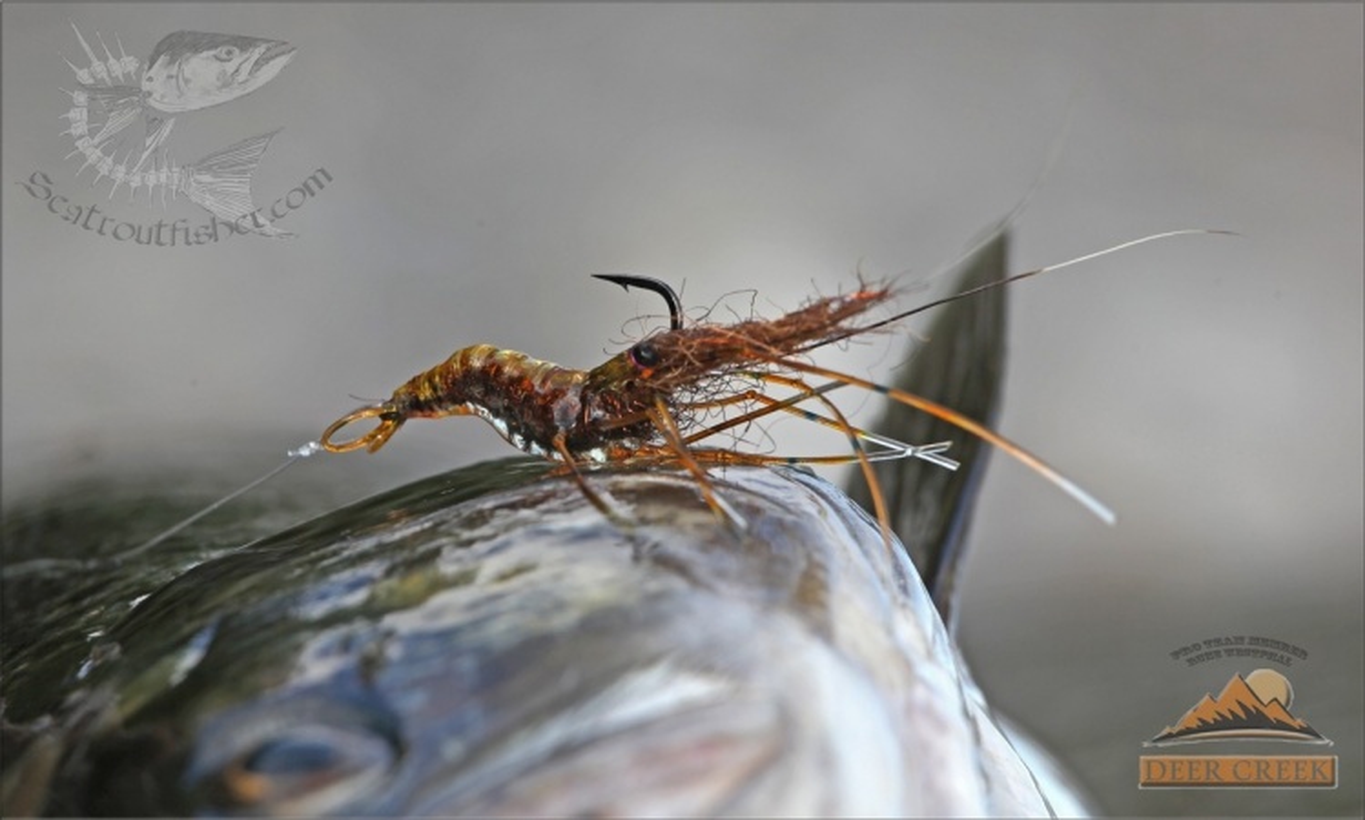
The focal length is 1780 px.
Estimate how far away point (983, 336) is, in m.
0.181
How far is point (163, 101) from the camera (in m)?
0.185
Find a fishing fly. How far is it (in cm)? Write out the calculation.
Location: (680, 398)
Edge pixels: (148, 543), (1212, 230)
Span in pixels = √((1212 - 148)² + (543 - 230)²) = 1109 px
True span ≈ 8.5 cm
Depth = focal length × true span / span in pixels = 1780 × 8.5 / 1109 = 13.6 cm
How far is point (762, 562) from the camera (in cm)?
11.8
